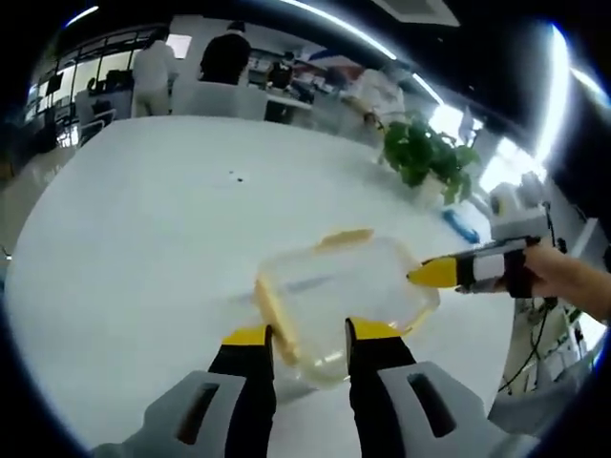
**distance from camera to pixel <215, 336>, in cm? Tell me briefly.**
The range from the camera to pixel <215, 336> is 14.9 centimetres.

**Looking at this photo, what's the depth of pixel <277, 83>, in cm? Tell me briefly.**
The camera is separated from pixel <277, 83> by 276.1 centimetres.

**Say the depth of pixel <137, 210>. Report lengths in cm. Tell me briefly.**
Along the camera's viewing axis, pixel <137, 210> is 21.6 centimetres out.

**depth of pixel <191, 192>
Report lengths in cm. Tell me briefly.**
The camera is separated from pixel <191, 192> by 28.9 centimetres.

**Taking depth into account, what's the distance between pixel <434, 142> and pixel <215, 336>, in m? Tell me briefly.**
Measured in 3D, the distance from pixel <434, 142> to pixel <215, 336> is 0.701 metres.

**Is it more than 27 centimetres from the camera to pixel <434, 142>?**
yes

